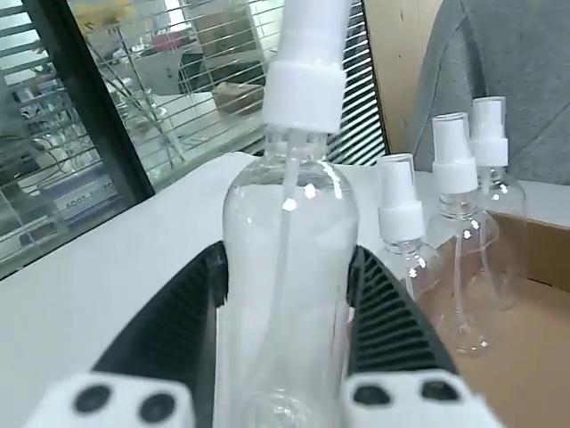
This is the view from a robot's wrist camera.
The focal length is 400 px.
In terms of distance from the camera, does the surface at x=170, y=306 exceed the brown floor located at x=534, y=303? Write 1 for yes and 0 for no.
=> 0
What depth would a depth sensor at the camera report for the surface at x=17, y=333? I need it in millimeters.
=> 435
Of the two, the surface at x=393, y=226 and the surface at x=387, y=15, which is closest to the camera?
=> surface at x=393, y=226
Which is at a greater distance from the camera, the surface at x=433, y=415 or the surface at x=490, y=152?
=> surface at x=490, y=152
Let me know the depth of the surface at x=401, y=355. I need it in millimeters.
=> 89
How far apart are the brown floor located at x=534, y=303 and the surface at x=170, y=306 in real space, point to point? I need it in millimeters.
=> 282
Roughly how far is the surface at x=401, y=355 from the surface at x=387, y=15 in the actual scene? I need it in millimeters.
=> 1168
